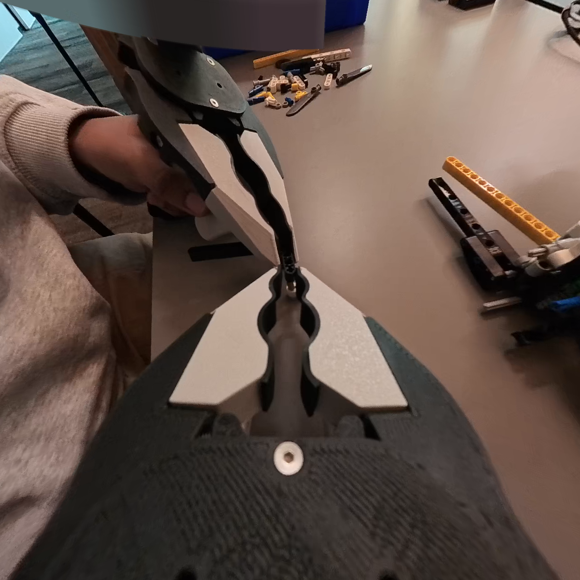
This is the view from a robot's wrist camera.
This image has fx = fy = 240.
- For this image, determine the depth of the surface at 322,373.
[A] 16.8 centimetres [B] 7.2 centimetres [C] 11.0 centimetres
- B
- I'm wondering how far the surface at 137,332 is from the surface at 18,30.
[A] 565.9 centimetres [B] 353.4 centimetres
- A
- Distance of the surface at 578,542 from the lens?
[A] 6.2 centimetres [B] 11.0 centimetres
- B
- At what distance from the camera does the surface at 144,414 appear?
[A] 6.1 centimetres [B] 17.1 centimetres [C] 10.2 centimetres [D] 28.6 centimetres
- A
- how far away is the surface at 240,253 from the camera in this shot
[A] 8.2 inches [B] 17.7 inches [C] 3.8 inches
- A
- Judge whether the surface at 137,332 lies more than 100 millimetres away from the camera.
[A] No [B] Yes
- B
